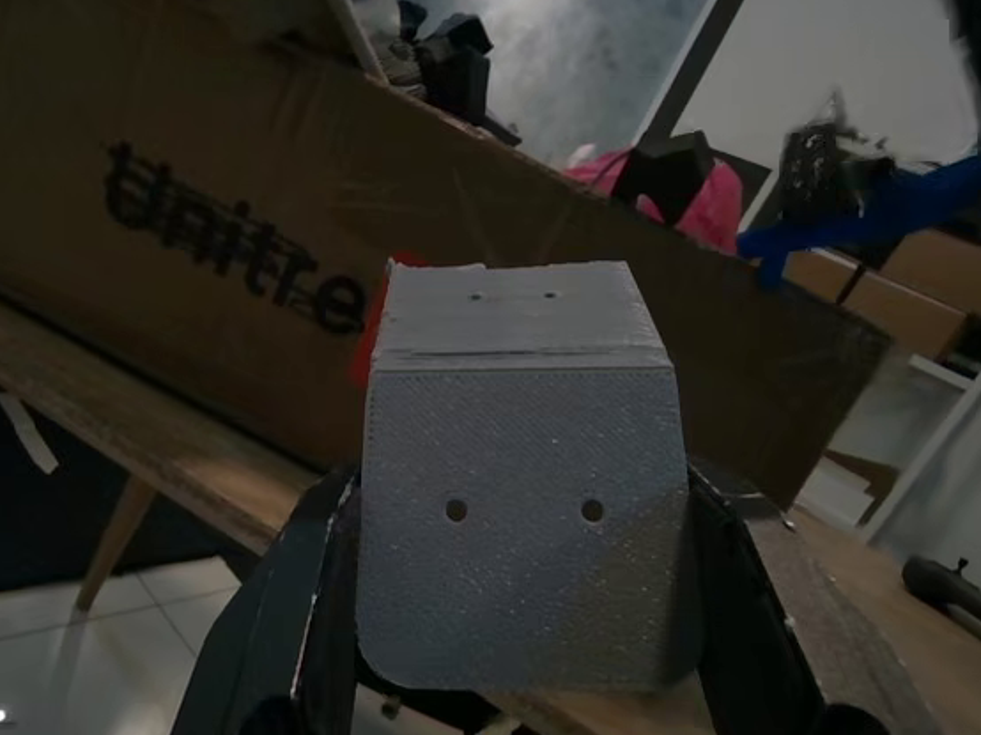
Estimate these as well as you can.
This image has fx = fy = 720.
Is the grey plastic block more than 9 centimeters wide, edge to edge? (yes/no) No
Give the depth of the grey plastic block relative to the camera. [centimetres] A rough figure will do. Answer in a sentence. From where the picture was taken, the grey plastic block is about 9 centimeters away.
